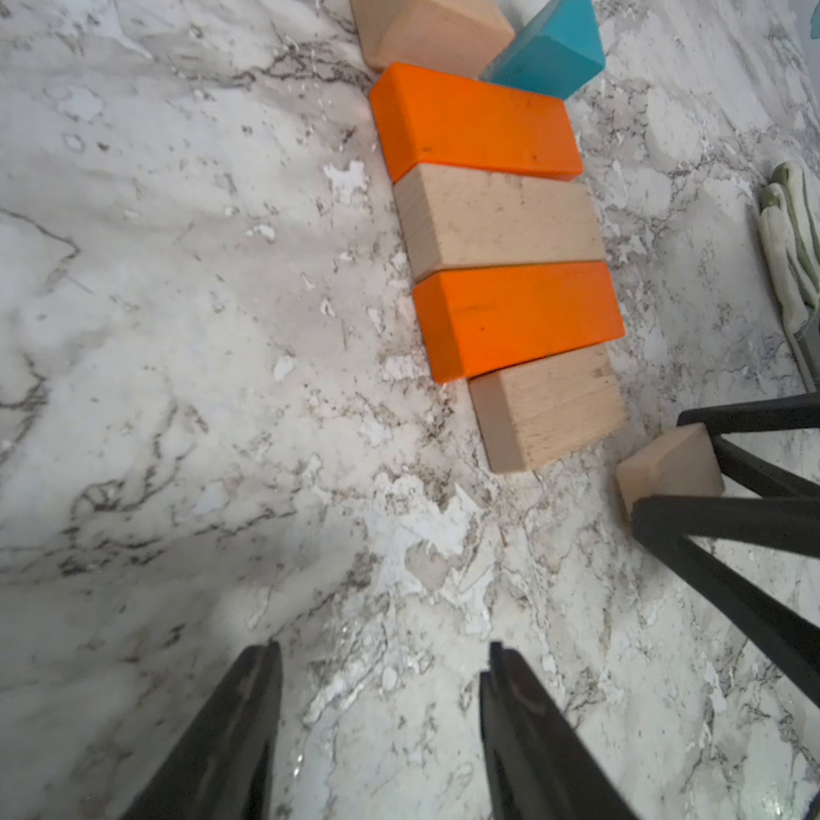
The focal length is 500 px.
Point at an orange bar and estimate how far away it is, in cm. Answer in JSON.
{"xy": [473, 122], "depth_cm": 16.0}
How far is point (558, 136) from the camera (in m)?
0.187
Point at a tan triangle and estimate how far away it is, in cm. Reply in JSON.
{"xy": [421, 4], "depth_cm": 13.7}
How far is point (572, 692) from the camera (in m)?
0.158
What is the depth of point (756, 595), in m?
0.151
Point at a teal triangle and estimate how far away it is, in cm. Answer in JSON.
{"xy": [549, 41], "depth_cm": 17.1}
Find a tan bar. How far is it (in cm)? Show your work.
Pixel: (501, 223)
Endpoints: (493, 172), (503, 265)
Size in pixels = √((503 − 493)² + (265 − 172)²) = 94 px
Real size ≈ 3.0 cm
Distance from the camera = focal length × real size / size in pixels = 500 × 3.0 / 94 = 16.0 cm
